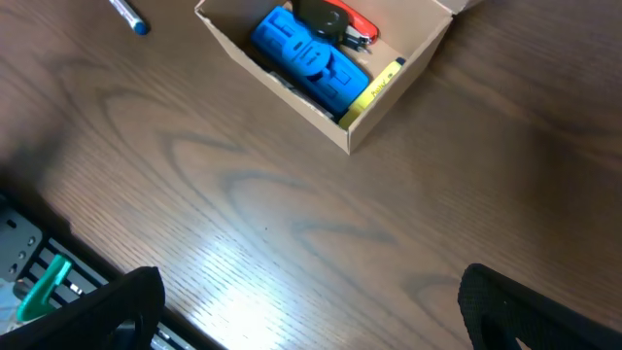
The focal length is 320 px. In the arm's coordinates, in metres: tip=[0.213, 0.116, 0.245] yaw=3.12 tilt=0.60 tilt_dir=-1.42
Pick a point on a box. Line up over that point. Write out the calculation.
Box: pixel (411, 20)
Going straight down, the gripper lands at: (336, 242)
Gap right in the picture: about 0.077 m
Gap up in the picture: about 0.217 m
Picture right, in the arm's axes = (cos(yaw), sin(yaw)) = (cos(3.12), sin(3.12)) = (-1.000, 0.022)
Picture up, in the arm's axes = (-sin(yaw), cos(yaw)) = (-0.022, -1.000)
Move = gap right * picture right + gap up * picture up = 0.077 * (-1.000, 0.022) + 0.217 * (-0.022, -1.000) = (-0.082, -0.215) m
Target = tip + move = (0.213, 0.116) + (-0.082, -0.215) = (0.131, -0.099) m
Length of the move = sqrt((-0.082)^2 + (-0.215)^2) = 0.230 m
Lined up to begin with (within 0.02 m)? 0.230 >= 0.02, so no
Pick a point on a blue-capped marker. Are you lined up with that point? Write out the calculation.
Blue-capped marker: pixel (134, 20)
Going straight down, the gripper lands at: (336, 242)
Gap right in the picture: about -0.253 m
Gap up in the picture: about 0.273 m
Picture right, in the arm's axes = (cos(yaw), sin(yaw)) = (cos(3.12), sin(3.12)) = (-1.000, 0.022)
Picture up, in the arm's axes = (-sin(yaw), cos(yaw)) = (-0.022, -1.000)
Move = gap right * picture right + gap up * picture up = -0.253 * (-1.000, 0.022) + 0.273 * (-0.022, -1.000) = (0.247, -0.279) m
Target = tip + move = (0.213, 0.116) + (0.247, -0.279) = (0.460, -0.163) m
Length of the move = sqrt(0.247^2 + (-0.279)^2) = 0.373 m
Lined up (within 0.02 m)? 0.373 >= 0.02, so no
